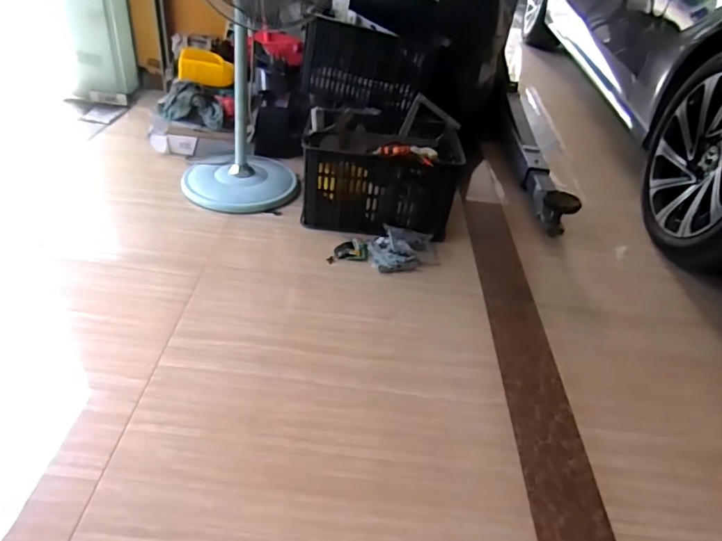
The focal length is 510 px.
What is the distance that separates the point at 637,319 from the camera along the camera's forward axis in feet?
4.713

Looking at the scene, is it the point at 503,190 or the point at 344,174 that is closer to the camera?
the point at 344,174

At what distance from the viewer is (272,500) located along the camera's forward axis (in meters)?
0.933

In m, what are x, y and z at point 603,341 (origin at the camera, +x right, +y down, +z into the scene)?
(0.658, 0.192, 1.374)

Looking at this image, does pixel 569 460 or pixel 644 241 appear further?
pixel 644 241

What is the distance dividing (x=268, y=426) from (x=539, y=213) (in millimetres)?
1273

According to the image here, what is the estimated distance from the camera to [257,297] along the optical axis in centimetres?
139.5

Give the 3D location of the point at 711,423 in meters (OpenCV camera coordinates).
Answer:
(0.810, 0.354, 1.172)

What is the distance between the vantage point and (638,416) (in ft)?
3.993

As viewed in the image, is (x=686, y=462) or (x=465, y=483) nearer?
(x=465, y=483)

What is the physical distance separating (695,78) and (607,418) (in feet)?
4.019

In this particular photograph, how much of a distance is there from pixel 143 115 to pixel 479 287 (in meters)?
1.937

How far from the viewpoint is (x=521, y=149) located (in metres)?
2.118

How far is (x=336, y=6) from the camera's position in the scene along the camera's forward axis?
1.987 m

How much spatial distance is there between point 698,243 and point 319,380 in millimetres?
1277

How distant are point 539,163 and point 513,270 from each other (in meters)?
0.671

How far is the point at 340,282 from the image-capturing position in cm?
146.5

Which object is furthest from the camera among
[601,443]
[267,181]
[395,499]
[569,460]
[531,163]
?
[531,163]

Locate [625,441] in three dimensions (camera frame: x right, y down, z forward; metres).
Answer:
(0.618, 0.399, 1.183)

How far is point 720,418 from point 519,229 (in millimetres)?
860

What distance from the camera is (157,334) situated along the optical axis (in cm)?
122.9

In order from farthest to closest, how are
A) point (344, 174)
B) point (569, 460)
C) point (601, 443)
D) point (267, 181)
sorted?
point (267, 181) > point (344, 174) > point (601, 443) > point (569, 460)

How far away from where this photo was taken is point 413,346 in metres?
1.299
